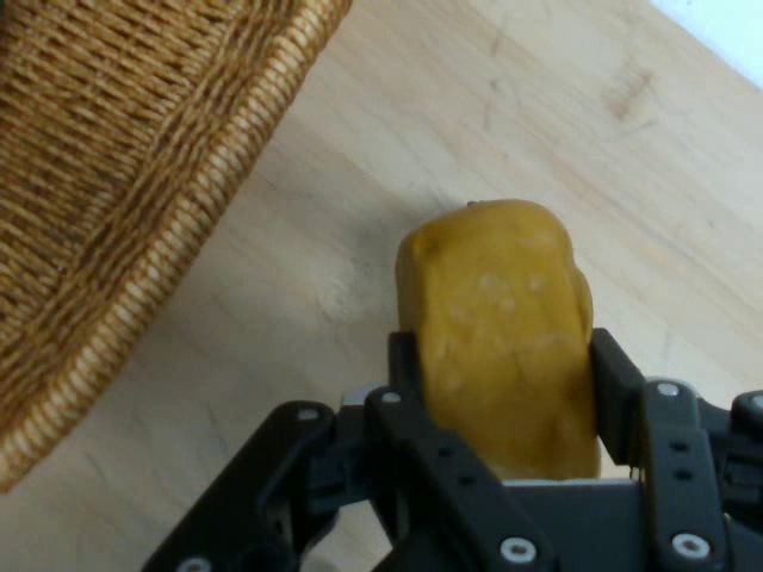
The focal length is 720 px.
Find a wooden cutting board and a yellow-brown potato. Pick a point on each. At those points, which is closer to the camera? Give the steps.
Wooden cutting board: at (359, 227), depth ≈ 24.8 cm
Yellow-brown potato: at (501, 333), depth ≈ 17.5 cm
Depths: 17.5 < 24.8
Closer to the camera: yellow-brown potato
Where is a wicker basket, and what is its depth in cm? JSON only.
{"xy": [107, 179], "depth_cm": 23.6}
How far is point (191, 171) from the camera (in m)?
0.231
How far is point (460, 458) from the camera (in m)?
0.116
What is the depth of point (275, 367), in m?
0.237
